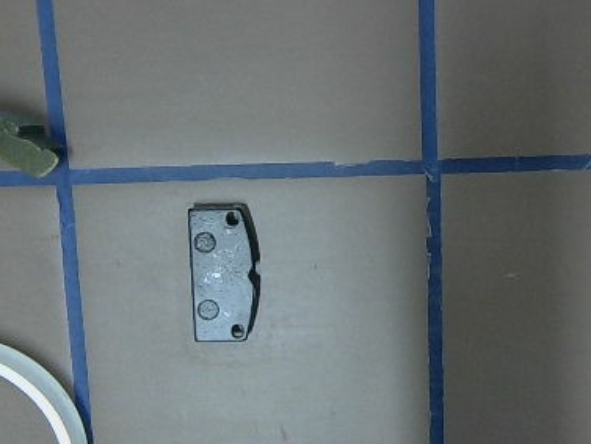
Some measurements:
1. Camera-to-point <129, 192> range? Round it.
Approximately 0.49 m
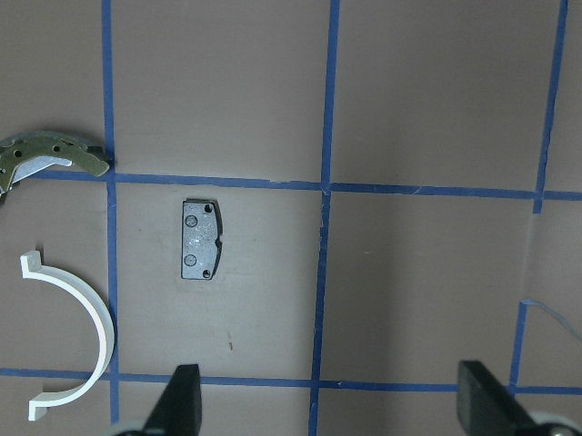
2. Camera-to-point <78, 148> range? Round it.
Approximately 0.44 m
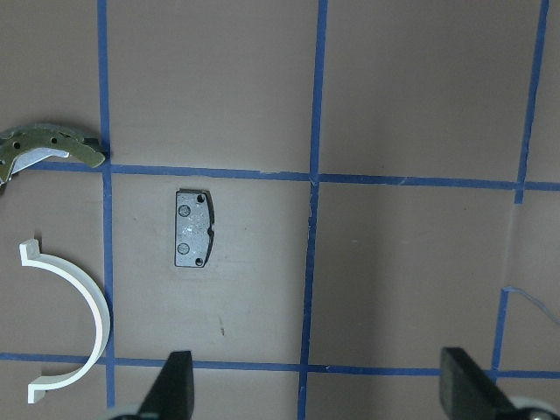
3. Camera-to-point <169, 311> range? Round it.
Approximately 0.50 m
